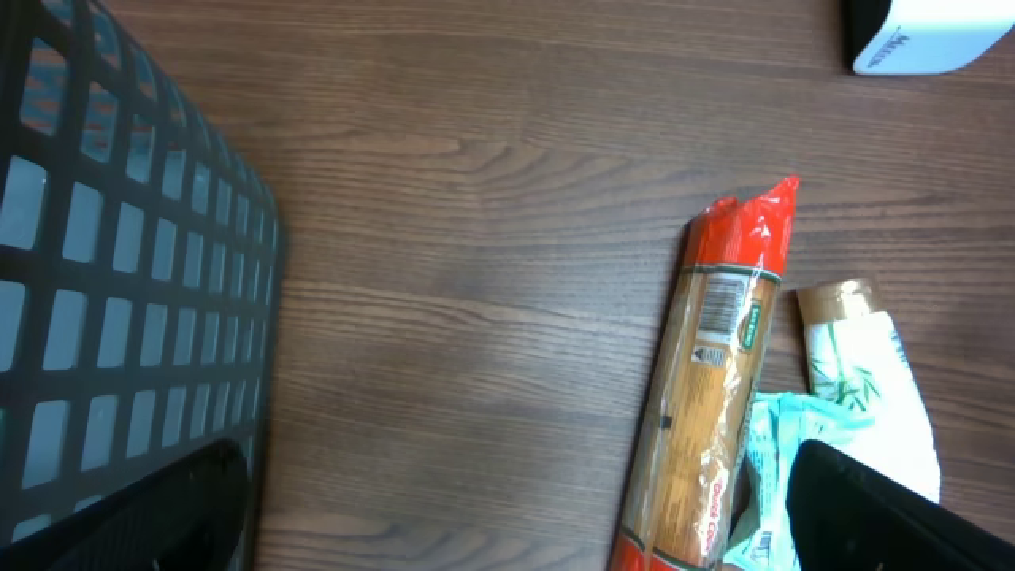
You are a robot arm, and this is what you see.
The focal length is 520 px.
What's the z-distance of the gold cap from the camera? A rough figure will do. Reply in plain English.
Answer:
Around 34 cm.
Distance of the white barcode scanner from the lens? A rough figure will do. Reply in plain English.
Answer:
I'd say 36 cm.
